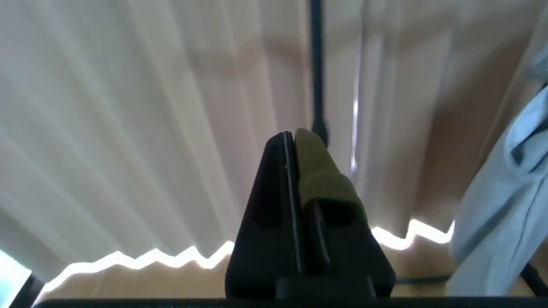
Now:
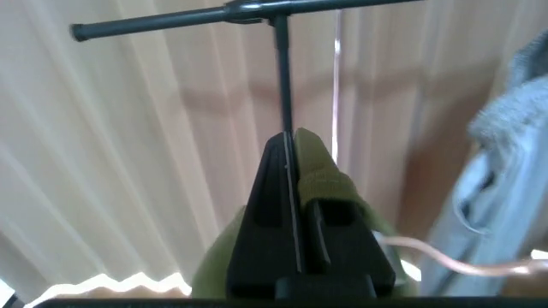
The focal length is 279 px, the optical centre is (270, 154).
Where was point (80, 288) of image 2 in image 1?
[97, 266]
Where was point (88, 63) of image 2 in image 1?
[80, 25]
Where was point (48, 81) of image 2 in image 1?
[36, 49]
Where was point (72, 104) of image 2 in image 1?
[67, 74]
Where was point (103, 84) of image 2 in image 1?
[98, 49]
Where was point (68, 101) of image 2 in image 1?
[61, 71]
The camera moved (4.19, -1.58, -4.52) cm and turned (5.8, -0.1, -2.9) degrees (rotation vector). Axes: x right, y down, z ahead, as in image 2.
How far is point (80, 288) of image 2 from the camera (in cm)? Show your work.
Match in image 1: (97, 266)
Lens distortion: small
Corrected for the turn = (97, 266) rotated by (-5.8, 0.1, 2.9) degrees = (83, 291)
Parallax in x = 83 − 80 = 3 px, too small to triangulate
Estimated depth ≈ 123.5 cm
